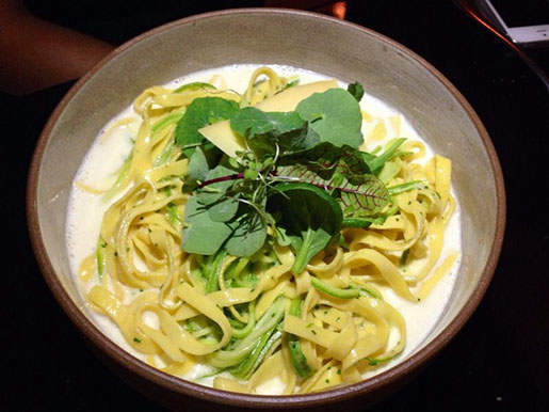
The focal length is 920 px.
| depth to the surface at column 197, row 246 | 41.5 centimetres |
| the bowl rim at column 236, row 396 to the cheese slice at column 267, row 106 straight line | 14.5 centimetres |
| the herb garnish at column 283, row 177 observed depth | 40.9 centimetres |
